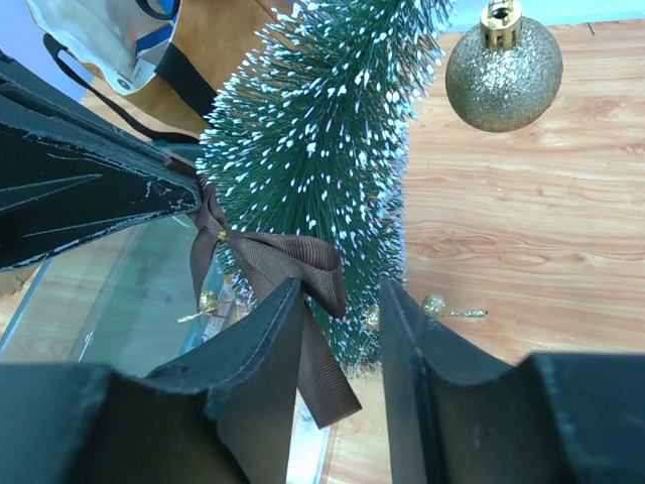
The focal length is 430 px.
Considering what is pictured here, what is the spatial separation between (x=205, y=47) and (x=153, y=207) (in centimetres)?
32.7

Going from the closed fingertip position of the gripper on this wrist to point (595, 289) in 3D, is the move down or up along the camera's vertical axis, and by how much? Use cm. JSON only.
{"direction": "down", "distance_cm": 2.8}

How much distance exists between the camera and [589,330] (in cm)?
38.5

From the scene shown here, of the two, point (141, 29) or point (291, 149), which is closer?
point (291, 149)

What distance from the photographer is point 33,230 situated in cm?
16.9

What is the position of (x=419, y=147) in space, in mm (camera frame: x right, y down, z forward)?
(122, -118, 535)

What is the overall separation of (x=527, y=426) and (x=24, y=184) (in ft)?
0.569

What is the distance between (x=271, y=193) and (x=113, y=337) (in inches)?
19.15

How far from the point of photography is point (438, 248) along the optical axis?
18.41 inches

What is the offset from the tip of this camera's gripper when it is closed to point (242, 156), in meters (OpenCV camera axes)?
(-0.028, -0.047, 0.004)

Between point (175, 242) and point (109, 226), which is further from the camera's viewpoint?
point (175, 242)

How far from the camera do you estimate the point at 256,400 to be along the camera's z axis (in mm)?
82

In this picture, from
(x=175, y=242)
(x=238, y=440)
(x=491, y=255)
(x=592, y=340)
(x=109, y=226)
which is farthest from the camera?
(x=175, y=242)

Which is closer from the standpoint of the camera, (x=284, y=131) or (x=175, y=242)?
(x=284, y=131)

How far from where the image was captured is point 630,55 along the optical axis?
1.631 feet

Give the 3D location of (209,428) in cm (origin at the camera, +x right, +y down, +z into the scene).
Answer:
(-1.4, 2.4, 5.6)

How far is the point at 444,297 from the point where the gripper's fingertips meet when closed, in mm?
321

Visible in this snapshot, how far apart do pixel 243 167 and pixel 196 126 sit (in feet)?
1.211

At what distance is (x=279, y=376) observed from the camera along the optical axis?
4.20 inches

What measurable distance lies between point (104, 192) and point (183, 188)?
1.12 inches

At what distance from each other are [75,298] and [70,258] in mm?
73

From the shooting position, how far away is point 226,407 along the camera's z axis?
0.062m

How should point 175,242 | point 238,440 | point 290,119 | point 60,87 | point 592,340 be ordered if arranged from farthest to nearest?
point 60,87
point 175,242
point 592,340
point 290,119
point 238,440

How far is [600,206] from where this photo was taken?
0.431 meters

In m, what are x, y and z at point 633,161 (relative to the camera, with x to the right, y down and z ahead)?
(0.329, -0.085, 0.439)

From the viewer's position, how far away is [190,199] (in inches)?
6.95

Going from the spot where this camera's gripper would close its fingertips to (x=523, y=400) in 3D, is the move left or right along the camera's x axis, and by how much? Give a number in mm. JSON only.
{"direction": "right", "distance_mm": 18}
